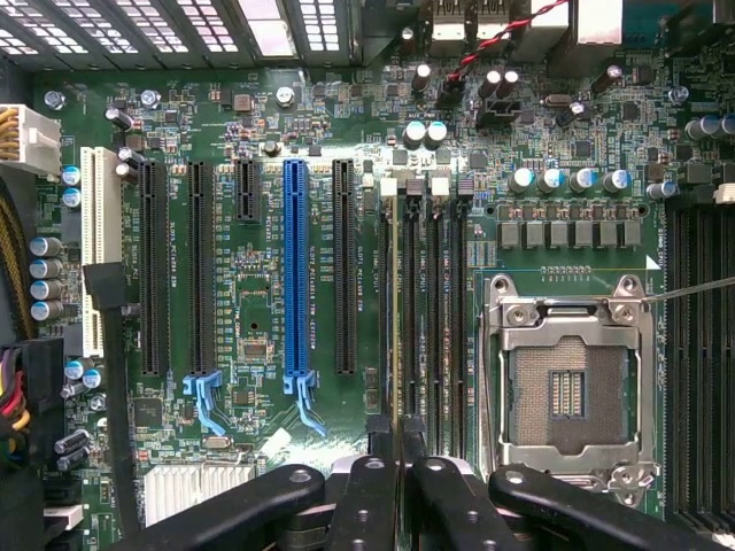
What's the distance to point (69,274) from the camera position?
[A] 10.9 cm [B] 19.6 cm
[B]
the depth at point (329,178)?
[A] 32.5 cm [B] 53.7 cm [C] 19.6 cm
[C]
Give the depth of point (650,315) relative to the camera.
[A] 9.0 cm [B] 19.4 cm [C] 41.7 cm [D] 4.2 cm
[B]
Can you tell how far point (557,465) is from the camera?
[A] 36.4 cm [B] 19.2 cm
[B]
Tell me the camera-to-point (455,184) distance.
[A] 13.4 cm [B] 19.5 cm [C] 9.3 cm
[B]
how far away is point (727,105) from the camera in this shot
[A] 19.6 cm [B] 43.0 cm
[A]
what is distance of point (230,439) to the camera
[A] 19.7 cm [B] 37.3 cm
[A]
